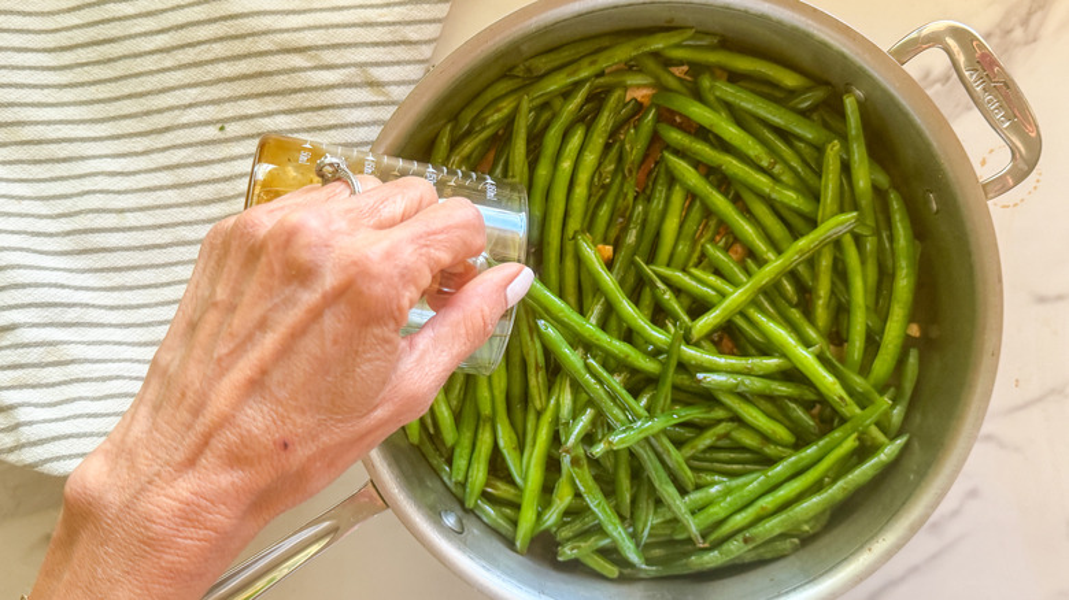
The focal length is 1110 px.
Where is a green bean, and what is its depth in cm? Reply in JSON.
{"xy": [785, 515], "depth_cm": 48.0}
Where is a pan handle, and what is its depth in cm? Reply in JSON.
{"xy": [983, 95], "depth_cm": 44.1}
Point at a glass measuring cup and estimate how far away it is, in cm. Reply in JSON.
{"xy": [473, 186], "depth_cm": 46.9}
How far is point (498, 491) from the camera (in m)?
0.506
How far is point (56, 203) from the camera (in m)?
0.506
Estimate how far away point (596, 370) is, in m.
0.483
